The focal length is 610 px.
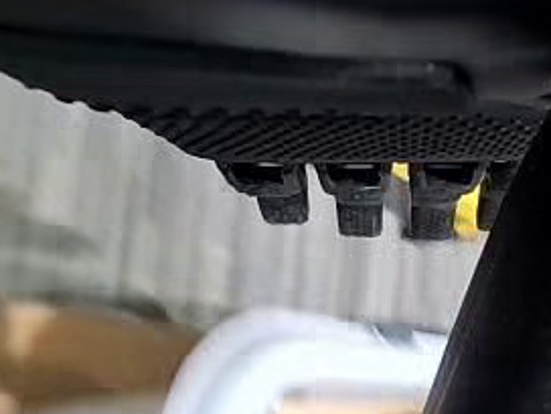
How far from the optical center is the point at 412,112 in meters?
0.070

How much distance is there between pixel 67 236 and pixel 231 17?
2.299ft

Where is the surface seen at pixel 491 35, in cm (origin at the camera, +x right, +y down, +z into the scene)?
(1.9, -1.5, 5.4)

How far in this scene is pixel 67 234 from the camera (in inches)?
28.52

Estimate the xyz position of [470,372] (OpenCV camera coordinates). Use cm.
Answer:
(2.2, 1.9, 6.6)

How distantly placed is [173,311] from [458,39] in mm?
758

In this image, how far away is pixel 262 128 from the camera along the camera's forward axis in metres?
0.088

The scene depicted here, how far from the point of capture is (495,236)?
0.067 m

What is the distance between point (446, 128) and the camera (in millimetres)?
77

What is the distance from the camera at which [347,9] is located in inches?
2.15

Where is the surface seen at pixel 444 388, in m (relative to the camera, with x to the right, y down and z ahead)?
(0.021, 0.023, 0.072)

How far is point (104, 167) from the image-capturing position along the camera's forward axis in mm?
761

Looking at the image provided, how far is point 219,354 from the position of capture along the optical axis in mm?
240

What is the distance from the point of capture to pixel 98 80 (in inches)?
2.74
